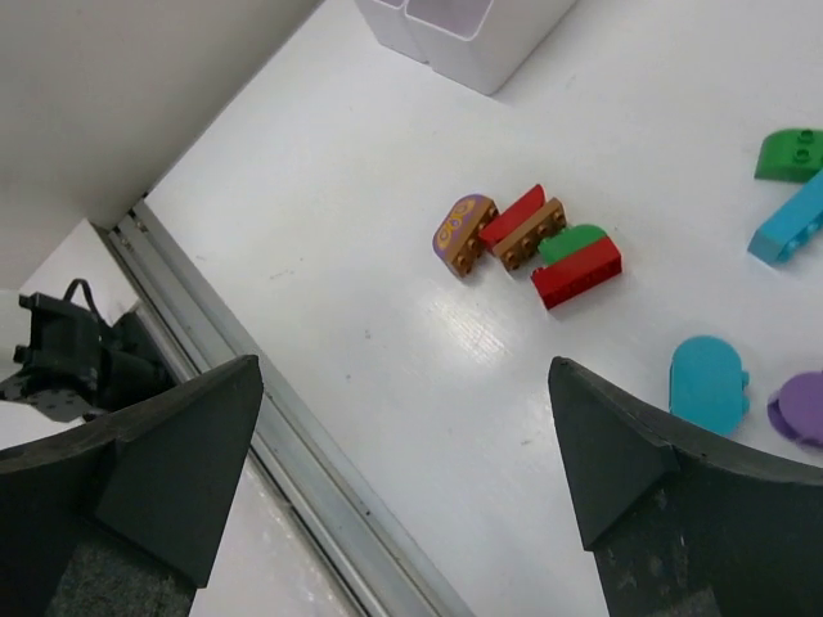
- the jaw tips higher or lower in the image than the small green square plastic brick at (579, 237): lower
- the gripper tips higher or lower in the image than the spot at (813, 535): higher
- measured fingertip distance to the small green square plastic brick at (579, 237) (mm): 263
